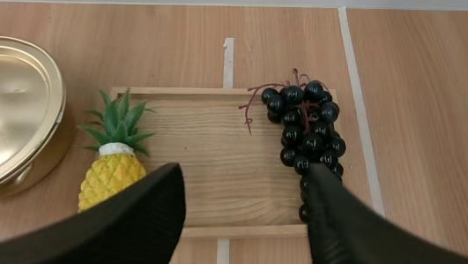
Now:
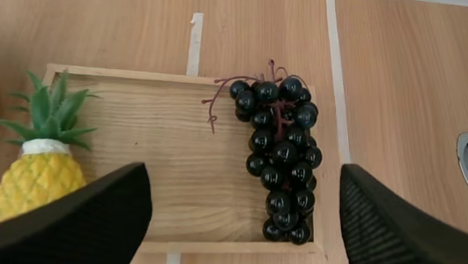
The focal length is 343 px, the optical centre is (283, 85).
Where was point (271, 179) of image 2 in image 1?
[303, 165]
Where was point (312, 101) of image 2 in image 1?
[333, 101]
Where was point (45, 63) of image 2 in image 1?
[109, 86]
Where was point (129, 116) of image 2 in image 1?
[178, 126]
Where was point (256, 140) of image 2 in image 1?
[287, 135]
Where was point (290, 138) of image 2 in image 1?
[316, 131]
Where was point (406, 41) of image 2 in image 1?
[416, 46]
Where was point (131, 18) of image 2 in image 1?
[174, 47]
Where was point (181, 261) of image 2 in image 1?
[230, 246]
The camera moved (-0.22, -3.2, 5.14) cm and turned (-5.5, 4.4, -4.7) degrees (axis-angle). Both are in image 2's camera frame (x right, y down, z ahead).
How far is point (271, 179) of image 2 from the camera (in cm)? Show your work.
Same point in image 1: (303, 165)
Lens distortion: small
Corrected for the turn = (303, 165) rotated by (5.5, -4.4, 4.7) degrees = (271, 131)
Shift in y = 131 − 179 = -48 px
Pixels from centre = 131 − 85 = 46 px
Depth = (focal length × move down − pixels from centre × move ahead) ÷ shift = (343 × (-3.2) − 46 × 5.14) ÷ (-48) = (-1097.6 − 236.44) ÷ (-48) = -1334.04 ÷ (-48) = 27.8 cm
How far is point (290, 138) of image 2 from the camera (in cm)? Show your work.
Same point in image 1: (316, 131)
Lens distortion: small
Corrected for the turn = (316, 131) rotated by (5.5, -4.4, 4.7) degrees = (287, 99)
Shift in y = 99 − 138 = -39 px
Pixels from centre = 99 − 85 = 14 px
Depth = (focal length × move down − pixels from centre × move ahead) ÷ shift = (343 × (-3.2) − 14 × 5.14) ÷ (-39) = (-1097.6 − 71.96) ÷ (-39) = -1169.56 ÷ (-39) = 30.0 cm
